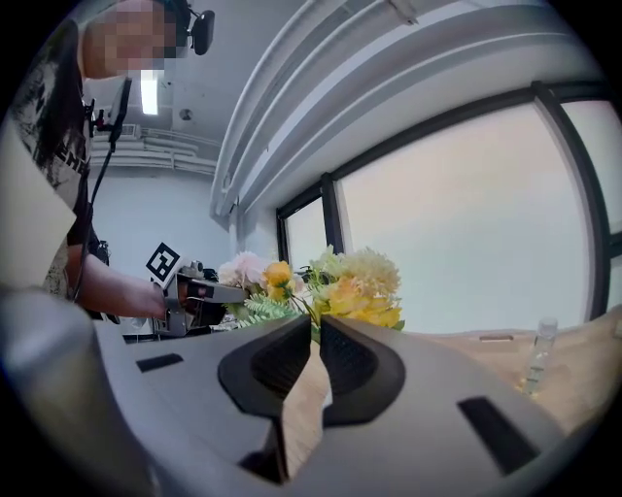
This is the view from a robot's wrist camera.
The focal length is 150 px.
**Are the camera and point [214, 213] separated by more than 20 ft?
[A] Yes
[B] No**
B

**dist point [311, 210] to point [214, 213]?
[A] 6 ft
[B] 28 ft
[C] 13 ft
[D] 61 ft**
A

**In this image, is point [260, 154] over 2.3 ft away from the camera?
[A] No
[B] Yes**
B

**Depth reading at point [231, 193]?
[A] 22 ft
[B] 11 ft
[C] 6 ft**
C

